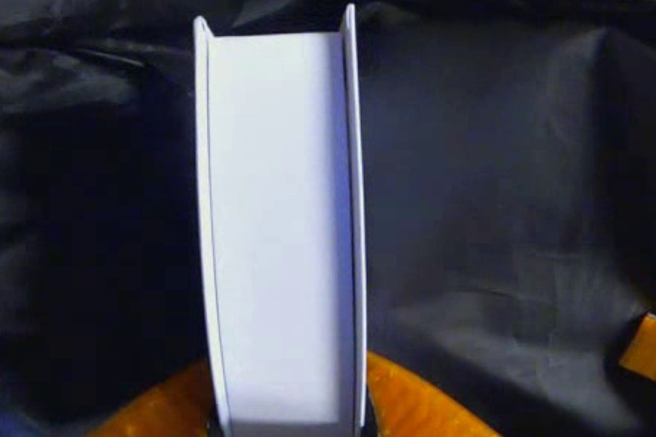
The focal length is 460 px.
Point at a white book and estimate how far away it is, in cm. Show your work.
Position in the image: (275, 80)
Edge pixels: (204, 281), (364, 276)
Size in pixels = √((364 - 204)² + (281 - 276)²) = 160 px
Real size ≈ 3.8 cm
Distance from the camera = focal length × real size / size in pixels = 460 × 3.8 / 160 = 10.9 cm
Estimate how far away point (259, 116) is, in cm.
10.5
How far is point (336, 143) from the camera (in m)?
0.105
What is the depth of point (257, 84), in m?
0.105
